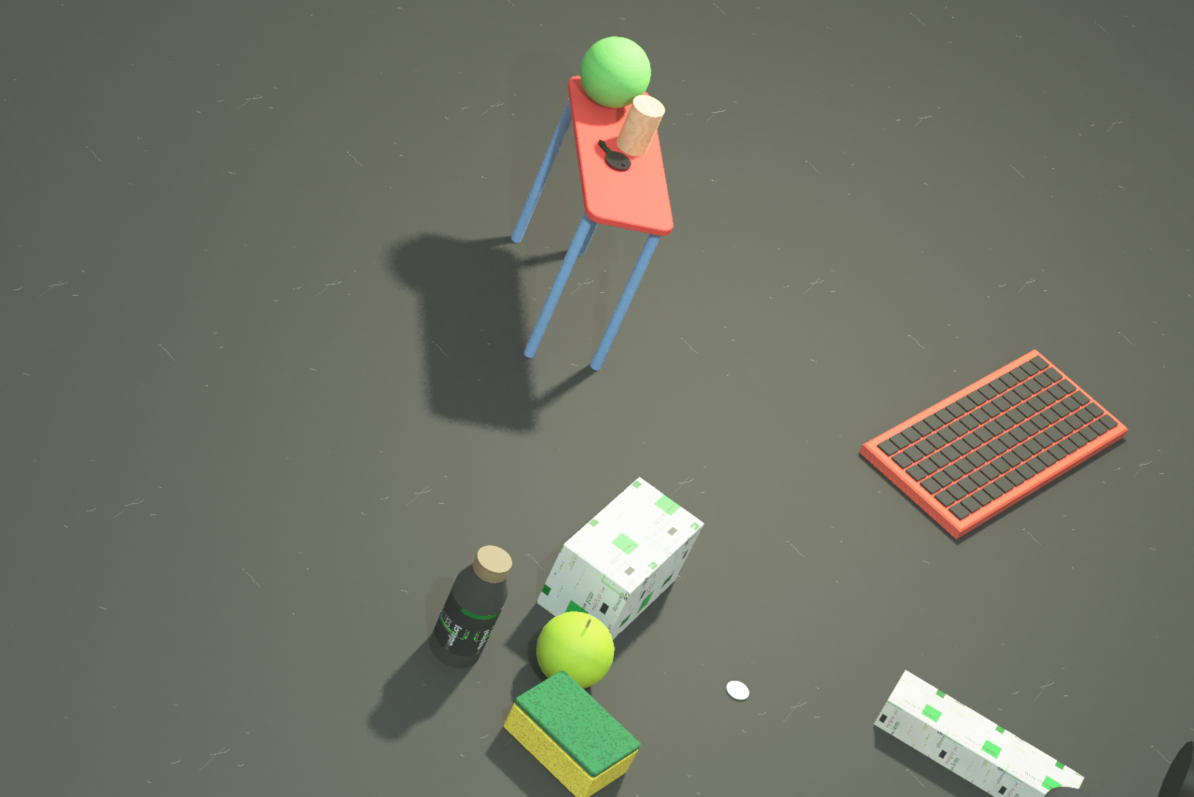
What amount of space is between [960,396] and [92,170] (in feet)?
2.900

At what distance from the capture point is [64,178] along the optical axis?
9.260 ft

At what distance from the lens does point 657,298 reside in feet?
9.812

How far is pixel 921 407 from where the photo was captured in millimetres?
3005

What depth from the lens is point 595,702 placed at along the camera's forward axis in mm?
2507

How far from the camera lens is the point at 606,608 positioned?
258.2cm

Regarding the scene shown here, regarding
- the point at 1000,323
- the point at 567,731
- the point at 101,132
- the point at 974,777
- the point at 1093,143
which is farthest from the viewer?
the point at 1093,143

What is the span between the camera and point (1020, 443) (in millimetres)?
2993

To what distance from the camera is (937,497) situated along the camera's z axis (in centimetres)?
288.4

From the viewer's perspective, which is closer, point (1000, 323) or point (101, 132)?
point (101, 132)

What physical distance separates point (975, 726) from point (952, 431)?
414 millimetres

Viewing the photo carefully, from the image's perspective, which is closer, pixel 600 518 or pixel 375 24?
pixel 600 518

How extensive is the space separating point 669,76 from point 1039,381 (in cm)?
54.1

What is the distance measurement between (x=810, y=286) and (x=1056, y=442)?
0.982ft

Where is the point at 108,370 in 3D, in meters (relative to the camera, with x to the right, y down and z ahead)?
(-0.431, -0.024, 2.655)

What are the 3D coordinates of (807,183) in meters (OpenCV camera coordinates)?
(0.225, -0.230, 3.221)

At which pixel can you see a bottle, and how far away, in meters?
(472, 608), 2.489 meters

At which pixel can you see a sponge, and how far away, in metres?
(572, 734), 2.471 metres

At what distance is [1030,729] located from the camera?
2.717 metres
